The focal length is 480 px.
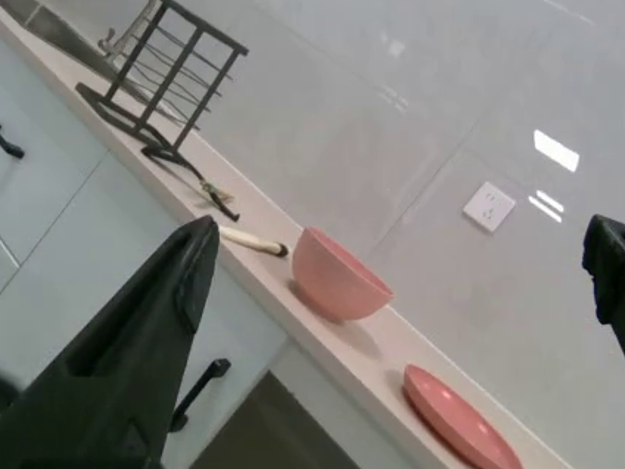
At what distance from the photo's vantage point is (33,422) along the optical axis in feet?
0.232

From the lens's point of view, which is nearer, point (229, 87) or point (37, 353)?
point (37, 353)

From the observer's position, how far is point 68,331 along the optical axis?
66.3 cm

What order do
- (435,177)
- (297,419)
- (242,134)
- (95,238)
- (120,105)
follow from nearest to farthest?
(297,419) → (95,238) → (120,105) → (435,177) → (242,134)

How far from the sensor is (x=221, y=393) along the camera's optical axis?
1.775 feet

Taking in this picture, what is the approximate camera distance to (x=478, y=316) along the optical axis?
99.0 cm

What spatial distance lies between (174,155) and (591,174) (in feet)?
2.663

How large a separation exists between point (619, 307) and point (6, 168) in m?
0.890

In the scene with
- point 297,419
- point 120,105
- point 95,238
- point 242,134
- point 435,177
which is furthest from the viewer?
point 242,134

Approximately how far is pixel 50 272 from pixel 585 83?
1.059 metres

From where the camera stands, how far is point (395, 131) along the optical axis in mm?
1149

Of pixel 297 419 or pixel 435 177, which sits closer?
pixel 297 419

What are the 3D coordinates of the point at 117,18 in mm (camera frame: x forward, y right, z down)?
(1562, -601, -668)

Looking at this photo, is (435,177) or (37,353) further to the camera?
(435,177)

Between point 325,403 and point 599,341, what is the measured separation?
0.682m

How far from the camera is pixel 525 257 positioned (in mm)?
971

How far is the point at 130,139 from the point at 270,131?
0.615 metres

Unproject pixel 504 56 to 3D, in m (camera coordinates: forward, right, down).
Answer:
(1.063, 0.440, -0.410)

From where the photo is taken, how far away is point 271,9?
1372 millimetres

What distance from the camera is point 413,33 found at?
1.172m

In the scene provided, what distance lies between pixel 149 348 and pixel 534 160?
1.059 metres

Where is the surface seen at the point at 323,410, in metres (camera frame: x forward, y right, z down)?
(0.484, 0.011, 0.179)

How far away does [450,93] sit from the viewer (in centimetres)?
110.5
